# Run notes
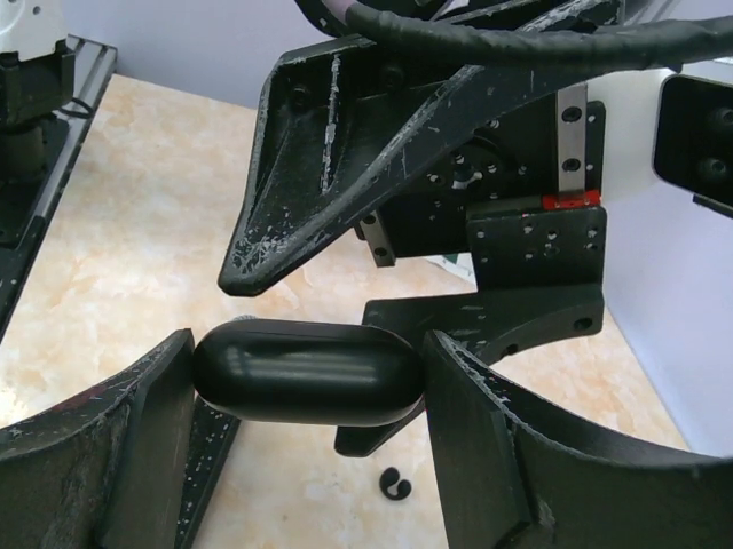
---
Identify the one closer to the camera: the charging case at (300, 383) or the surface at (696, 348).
I'd say the charging case at (300, 383).
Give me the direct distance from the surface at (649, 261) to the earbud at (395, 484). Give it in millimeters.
That's roughly 514 mm.
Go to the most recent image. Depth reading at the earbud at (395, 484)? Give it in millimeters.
Depth: 408 mm.
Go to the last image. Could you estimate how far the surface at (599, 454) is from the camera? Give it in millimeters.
I'd estimate 68 mm.
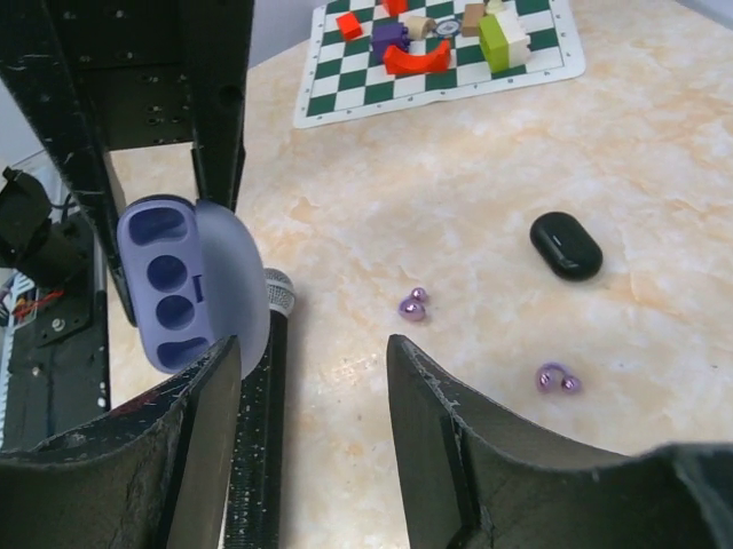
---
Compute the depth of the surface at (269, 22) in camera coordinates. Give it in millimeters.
It's about 743 mm away.
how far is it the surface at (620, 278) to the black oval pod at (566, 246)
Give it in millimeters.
It's about 48 mm.
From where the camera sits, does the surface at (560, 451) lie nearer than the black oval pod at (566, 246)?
yes
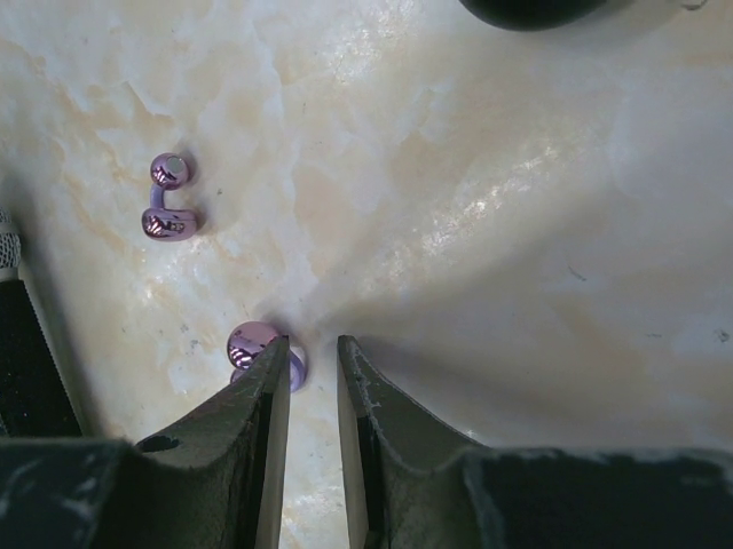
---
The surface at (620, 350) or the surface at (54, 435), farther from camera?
The surface at (54, 435).
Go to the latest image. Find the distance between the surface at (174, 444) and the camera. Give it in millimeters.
Looks like 68 mm.
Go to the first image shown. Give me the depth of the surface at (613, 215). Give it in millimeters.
It's 785 mm away.
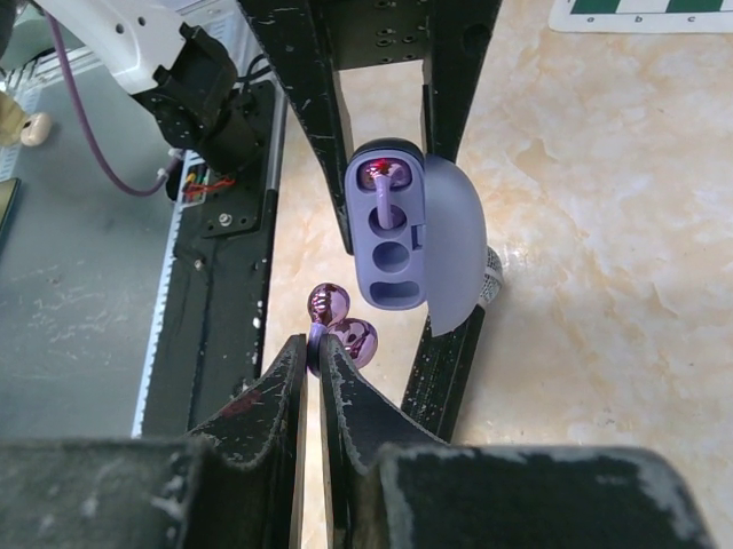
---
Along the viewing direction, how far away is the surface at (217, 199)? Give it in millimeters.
522 mm or so.
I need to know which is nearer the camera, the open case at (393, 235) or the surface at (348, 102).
The open case at (393, 235) sits closer.
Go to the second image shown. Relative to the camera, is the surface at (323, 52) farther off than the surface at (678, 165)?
yes
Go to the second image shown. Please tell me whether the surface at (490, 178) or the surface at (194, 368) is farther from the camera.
The surface at (490, 178) sits farther back.
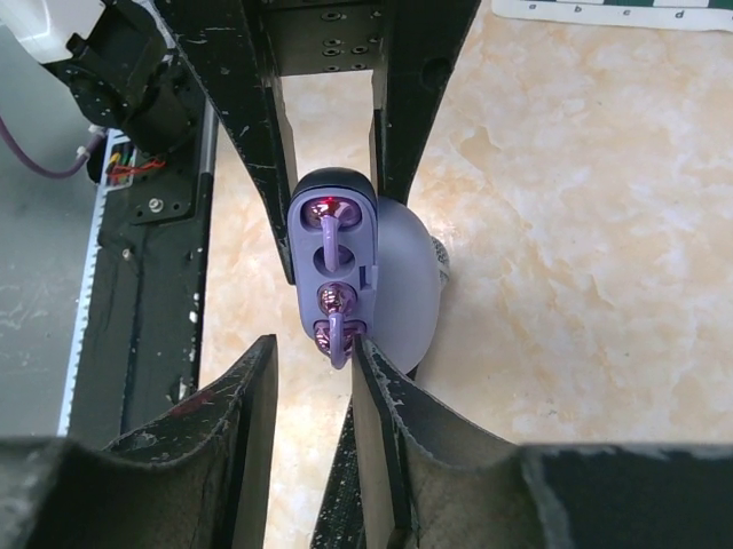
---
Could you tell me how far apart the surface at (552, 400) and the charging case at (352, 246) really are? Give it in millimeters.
Looks like 244 mm.
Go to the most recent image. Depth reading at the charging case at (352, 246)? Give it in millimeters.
The depth is 149 mm.
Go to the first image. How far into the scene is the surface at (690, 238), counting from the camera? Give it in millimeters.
That's 669 mm.
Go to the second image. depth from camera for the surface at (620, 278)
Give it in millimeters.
Approximately 400 mm.
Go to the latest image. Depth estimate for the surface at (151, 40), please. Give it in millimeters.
I'd say 388 mm.
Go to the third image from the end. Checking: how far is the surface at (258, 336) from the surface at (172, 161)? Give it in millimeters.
They're about 65 mm apart.
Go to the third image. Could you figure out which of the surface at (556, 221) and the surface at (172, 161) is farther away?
Probably the surface at (172, 161).
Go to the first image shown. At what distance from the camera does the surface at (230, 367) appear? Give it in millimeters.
Close to 123 mm.
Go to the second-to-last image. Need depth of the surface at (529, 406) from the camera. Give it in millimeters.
Looks like 348 mm.
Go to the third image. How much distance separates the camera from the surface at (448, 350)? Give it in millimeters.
It's about 136 mm away.
